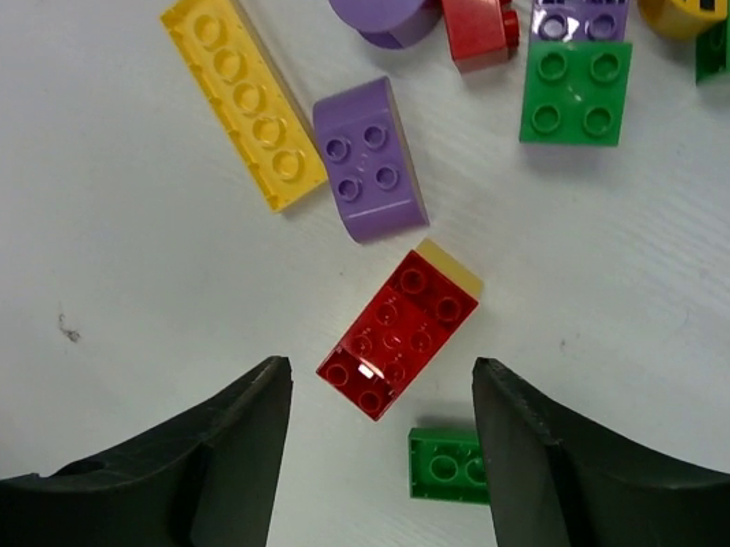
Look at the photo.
Prompt: Scanning the photo from its right edge to its left, does the centre come after or before the green brick at (x=577, y=78)?
[1] after
[2] before
Response: 1

Prompt: A scanner reads this picture one horizontal line at a time, beginning with the top line. Which of the purple brick at (x=358, y=129) or the yellow brick at (x=215, y=37) does it reach first?
[1] the yellow brick
[2] the purple brick
Response: 1

Prompt: If the green brick at (x=577, y=78) were knocked straight sideways toward the farther of the photo's left and right edges, which edge would it head for, left or right?
[1] right
[2] left
Response: 2

Prompt: If a crop box centered on the purple brick at (x=358, y=129) were slid until it was centered on the yellow brick at (x=215, y=37), would it slide left or right?
[1] left
[2] right
Response: 1

Prompt: In a per-half count of items, which half's total, left or right, does the yellow brick at (x=215, y=37) add to?
[1] right
[2] left
Response: 2

